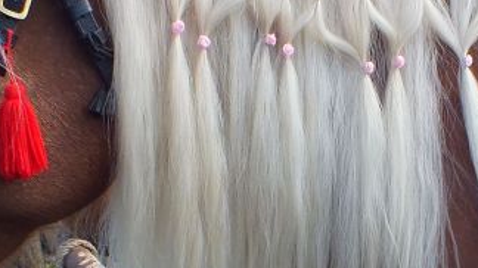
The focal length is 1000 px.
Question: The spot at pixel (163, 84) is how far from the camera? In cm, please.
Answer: 104.7

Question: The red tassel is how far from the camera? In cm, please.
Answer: 101.0

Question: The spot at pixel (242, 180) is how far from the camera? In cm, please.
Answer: 107.2

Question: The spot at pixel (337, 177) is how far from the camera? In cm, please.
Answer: 106.6

